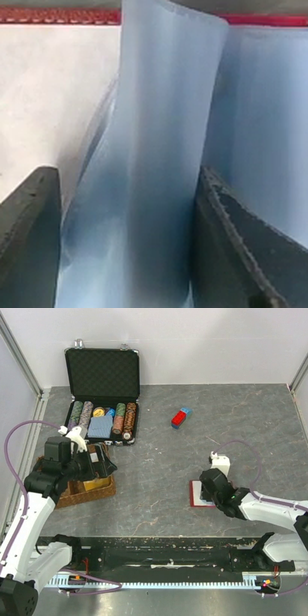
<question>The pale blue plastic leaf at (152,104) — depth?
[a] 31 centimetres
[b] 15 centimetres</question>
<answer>[b]</answer>
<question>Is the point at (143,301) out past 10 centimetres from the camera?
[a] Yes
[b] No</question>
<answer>[a]</answer>
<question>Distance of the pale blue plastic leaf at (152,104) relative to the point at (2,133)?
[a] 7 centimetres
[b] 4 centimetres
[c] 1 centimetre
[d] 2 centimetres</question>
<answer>[b]</answer>
